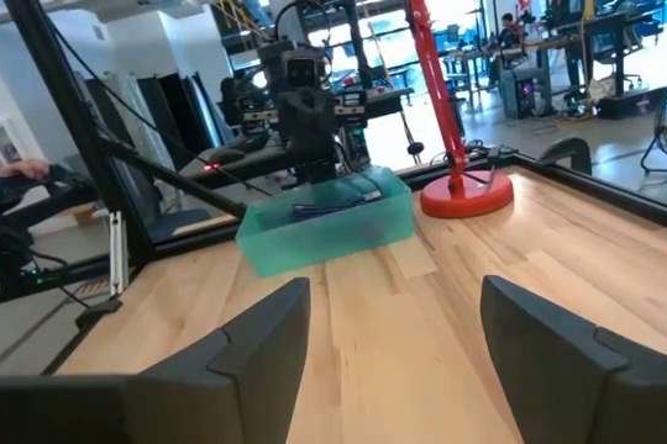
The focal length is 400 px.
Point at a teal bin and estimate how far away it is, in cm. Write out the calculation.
Position in the image: (285, 242)
Endpoints: (239, 244), (410, 197)
Apparent span = √((410 - 239)² + (244 - 197)²) = 177 px
Actual span ≈ 24.4 cm
Distance from the camera = focal length · actual span / apparent span = 400 · 24.4 / 177 = 55.1 cm
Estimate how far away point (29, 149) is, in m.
4.601
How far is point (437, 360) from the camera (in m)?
0.343
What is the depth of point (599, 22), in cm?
408.2
